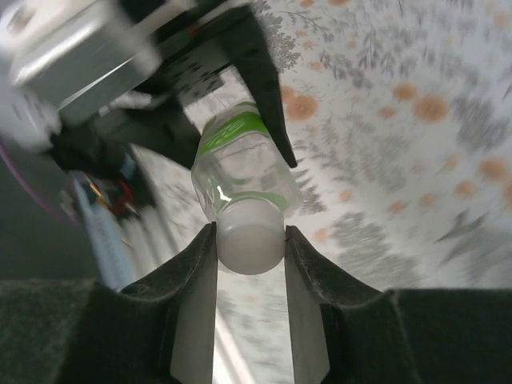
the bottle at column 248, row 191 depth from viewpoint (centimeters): 16
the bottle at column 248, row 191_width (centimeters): 5
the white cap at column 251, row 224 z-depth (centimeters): 14
